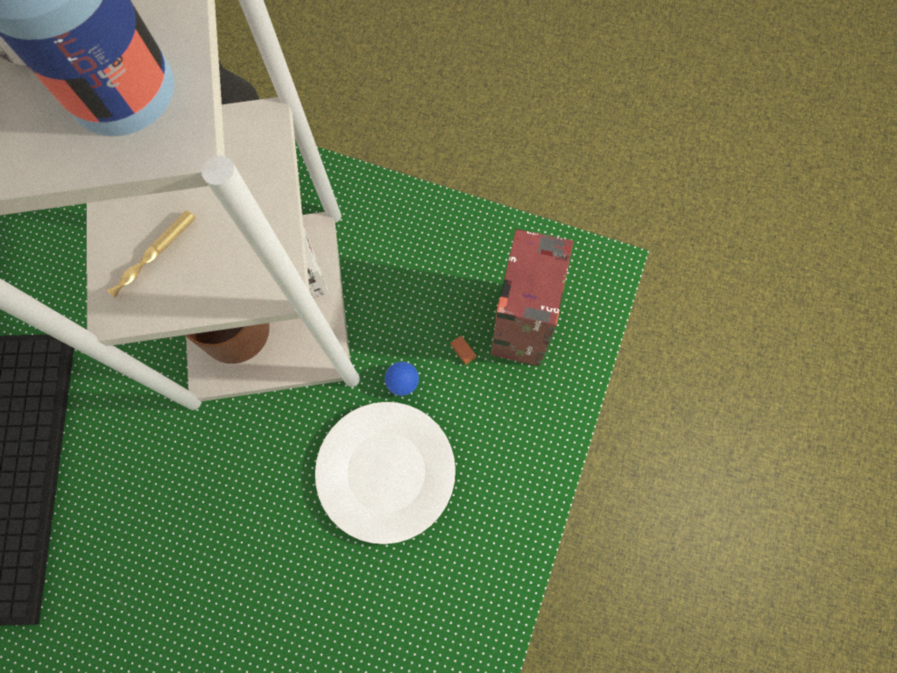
Operator: The plate at pixel column 384, row 472 — depth?
Robot: 92.2 centimetres.
Operator: How far is the box at pixel column 531, row 296 from me, looking through this camera?
Robot: 79.8 centimetres.
Operator: Give the depth of the ball at pixel column 401, row 379 relative to the camera.
Robot: 91.6 centimetres.
Operator: Which is the more faraway one, the point at column 893, row 376 or the point at column 253, row 94?
Robot: The point at column 893, row 376.
Operator: Give me the range from the camera to the point at column 697, row 381.
Robot: 178.0 centimetres.
